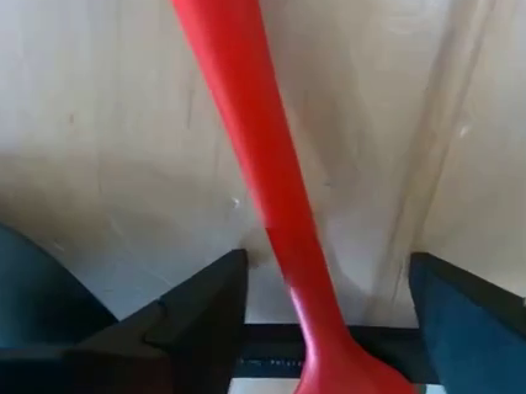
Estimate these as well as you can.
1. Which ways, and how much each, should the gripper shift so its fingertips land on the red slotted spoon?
0.2 inches to the right; 1.0 inches down; 0.6 inches back.
